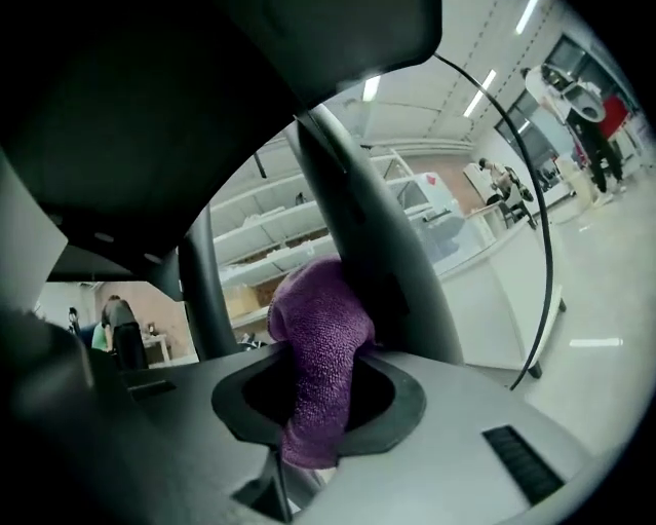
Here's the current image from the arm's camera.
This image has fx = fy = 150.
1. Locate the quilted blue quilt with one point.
This photo doesn't show any quilted blue quilt.
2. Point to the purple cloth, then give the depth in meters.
(321, 348), 0.079m
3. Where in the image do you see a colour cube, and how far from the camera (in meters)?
This photo doesn't show any colour cube.
